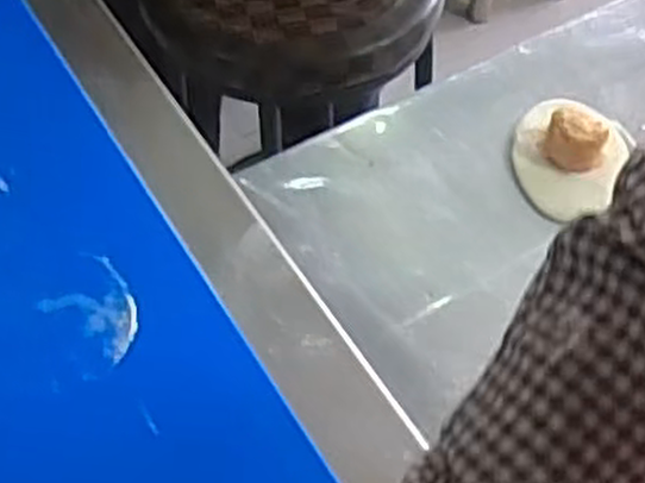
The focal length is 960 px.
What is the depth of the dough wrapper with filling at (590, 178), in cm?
64.9
